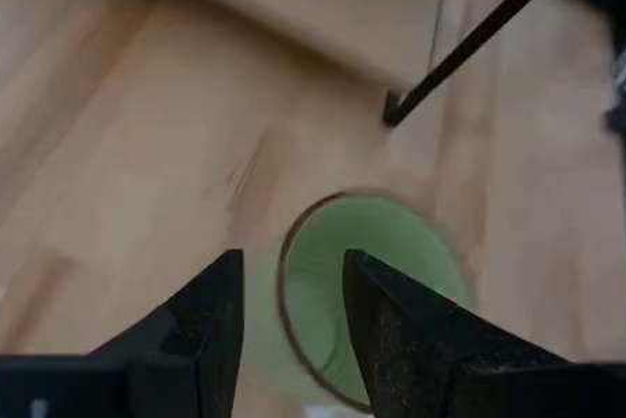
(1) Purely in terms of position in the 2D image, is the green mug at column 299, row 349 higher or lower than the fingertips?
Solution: Lower
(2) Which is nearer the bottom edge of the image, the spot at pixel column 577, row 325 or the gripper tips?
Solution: The spot at pixel column 577, row 325
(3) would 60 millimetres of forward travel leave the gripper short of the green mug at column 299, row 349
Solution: Nope
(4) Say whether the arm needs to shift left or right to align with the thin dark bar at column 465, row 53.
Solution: Right
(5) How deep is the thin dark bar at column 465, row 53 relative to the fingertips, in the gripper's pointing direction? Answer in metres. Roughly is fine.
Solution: 0.19 metres
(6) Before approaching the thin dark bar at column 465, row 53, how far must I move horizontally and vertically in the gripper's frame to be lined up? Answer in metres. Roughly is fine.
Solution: Right: 0.12 metres, up: 0.04 metres
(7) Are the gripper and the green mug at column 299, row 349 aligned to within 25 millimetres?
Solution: Nope
